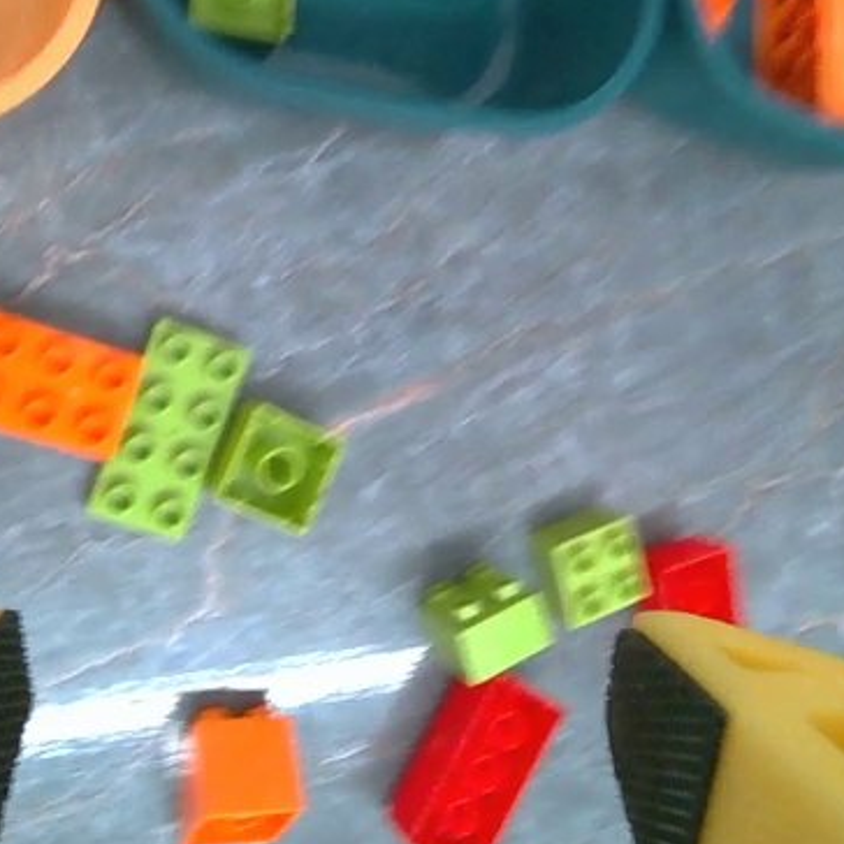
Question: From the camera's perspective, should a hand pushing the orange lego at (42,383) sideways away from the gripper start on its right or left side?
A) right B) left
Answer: A) right

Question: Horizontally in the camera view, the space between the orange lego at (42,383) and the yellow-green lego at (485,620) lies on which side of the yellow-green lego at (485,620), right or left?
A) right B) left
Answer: B) left

